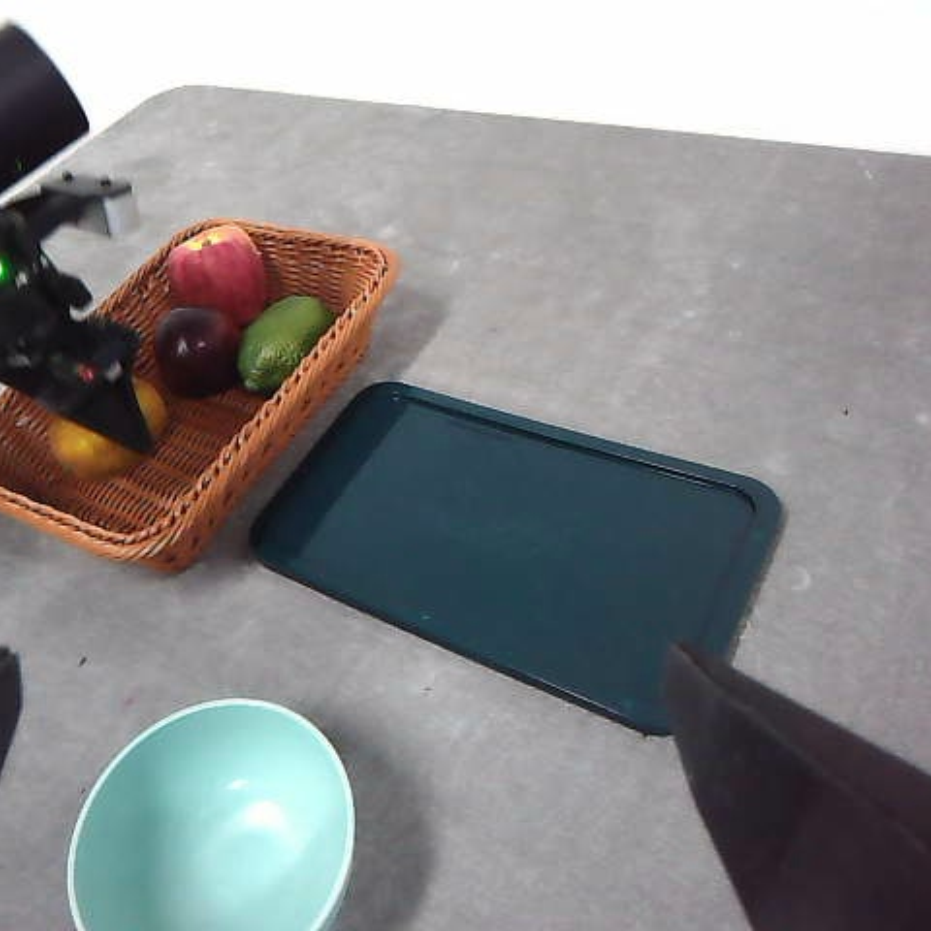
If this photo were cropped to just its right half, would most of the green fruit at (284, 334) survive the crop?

No

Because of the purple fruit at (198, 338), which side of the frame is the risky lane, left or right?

Left

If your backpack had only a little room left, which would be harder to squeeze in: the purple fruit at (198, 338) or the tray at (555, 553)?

The tray

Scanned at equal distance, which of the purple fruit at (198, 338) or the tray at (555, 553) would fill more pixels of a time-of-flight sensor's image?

The tray

